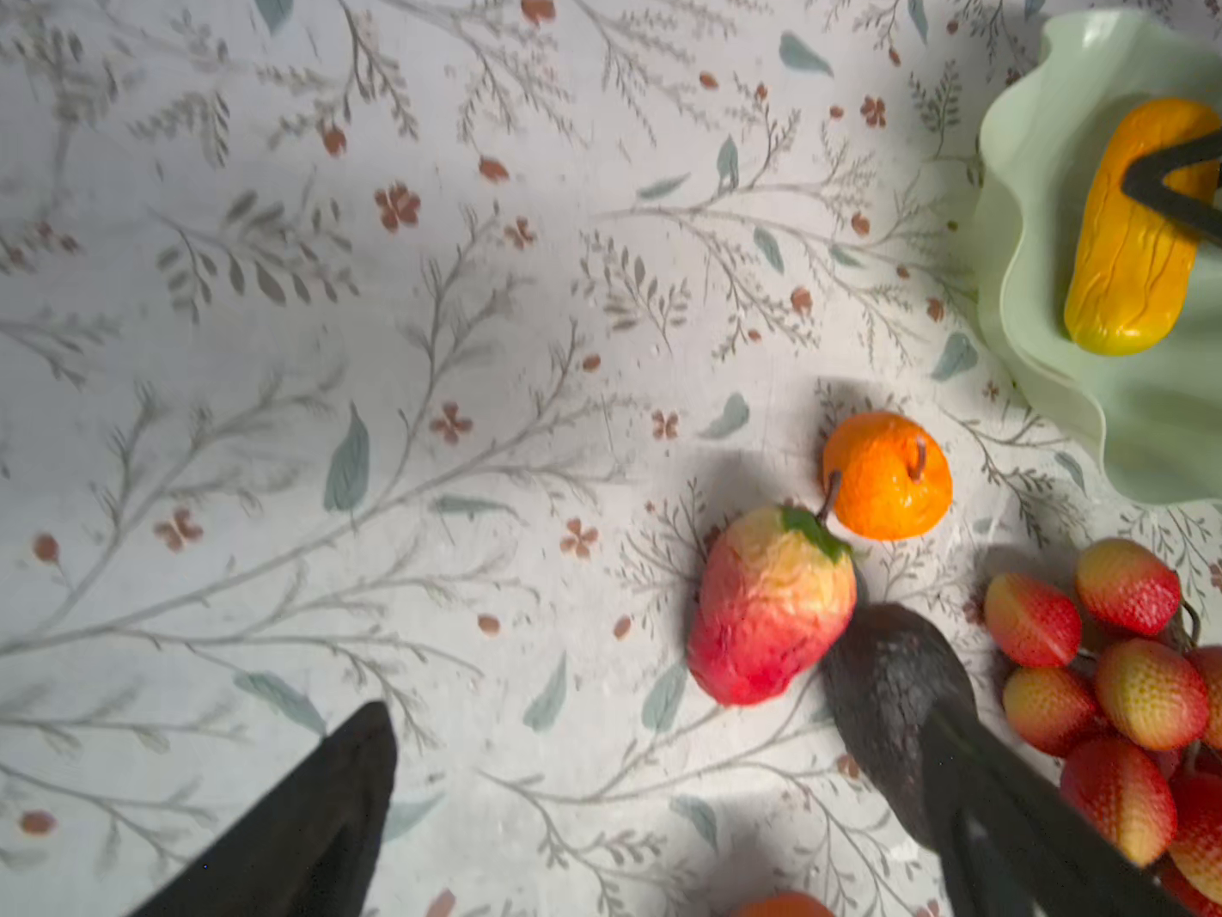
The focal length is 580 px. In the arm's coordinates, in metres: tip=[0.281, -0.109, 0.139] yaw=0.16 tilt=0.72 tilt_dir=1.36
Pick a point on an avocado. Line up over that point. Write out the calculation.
Avocado: at (893, 668)
Going straight down, the gripper lands at: (546, 618)
Offset right in the image ≈ 0.115 m
Offset up in the image ≈ -0.016 m
Image right, in the arm's axes = (cos(yaw), sin(yaw)) = (cos(0.16), sin(0.16)) = (0.987, 0.159)
Image up, in the arm's axes = (-sin(yaw), cos(yaw)) = (-0.159, 0.987)
Move = offset right · image right + offset up · image up = 0.115 · (0.987, 0.159) + (-0.016) · (-0.159, 0.987) = (0.116, 0.002) m
New position = tip + move = (0.281, -0.109) + (0.116, 0.002) = (0.397, -0.107) m
Length of the move = √(0.116² + 0.002²) = 0.116 m
Lined up before the move (within 0.02 m)? 0.116 ≥ 0.02, so no
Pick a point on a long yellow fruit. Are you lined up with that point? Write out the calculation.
Long yellow fruit: at (1133, 259)
Going straight down, the gripper lands at: (546, 618)
Offset right in the image ≈ 0.270 m
Offset up in the image ≈ 0.147 m
Image right, in the arm's axes = (cos(yaw), sin(yaw)) = (cos(0.16), sin(0.16)) = (0.987, 0.159)
Image up, in the arm's axes = (-sin(yaw), cos(yaw)) = (-0.159, 0.987)
Move = offset right · image right + offset up · image up = 0.270 · (0.987, 0.159) + 0.147 · (-0.159, 0.987) = (0.243, 0.188) m
New position = tip + move = (0.281, -0.109) + (0.243, 0.188) = (0.524, 0.079) m
Length of the move = √(0.243² + 0.188²) = 0.307 m
Lined up (within 0.02 m)? 0.307 ≥ 0.02, so no
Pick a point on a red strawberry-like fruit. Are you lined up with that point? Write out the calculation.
Red strawberry-like fruit: at (1030, 618)
Going straight down, the gripper lands at: (546, 618)
Offset right in the image ≈ 0.201 m
Offset up in the image ≈ -0.006 m
Image right, in the arm's axes = (cos(yaw), sin(yaw)) = (cos(0.16), sin(0.16)) = (0.987, 0.159)
Image up, in the arm's axes = (-sin(yaw), cos(yaw)) = (-0.159, 0.987)
Move = offset right · image right + offset up · image up = 0.201 · (0.987, 0.159) + (-0.006) · (-0.159, 0.987) = (0.199, 0.026) m
New position = tip + move = (0.281, -0.109) + (0.199, 0.026) = (0.480, -0.083) m
Length of the move = √(0.199² + 0.026²) = 0.201 m
Lined up (within 0.02 m)? 0.201 ≥ 0.02, so no
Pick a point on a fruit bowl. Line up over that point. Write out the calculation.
Fruit bowl: at (1197, 417)
Going straight down, the gripper lands at: (546, 618)
Offset right in the image ≈ 0.319 m
Offset up in the image ≈ 0.079 m
Image right, in the arm's axes = (cos(yaw), sin(yaw)) = (cos(0.16), sin(0.16)) = (0.987, 0.159)
Image up, in the arm's axes = (-sin(yaw), cos(yaw)) = (-0.159, 0.987)
Move = offset right · image right + offset up · image up = 0.319 · (0.987, 0.159) + 0.079 · (-0.159, 0.987) = (0.302, 0.129) m
New position = tip + move = (0.281, -0.109) + (0.302, 0.129) = (0.583, 0.020) m
Length of the move = √(0.302² + 0.129²) = 0.328 m
Lined up before the move (within 0.02 m)? 0.328 ≥ 0.02, so no
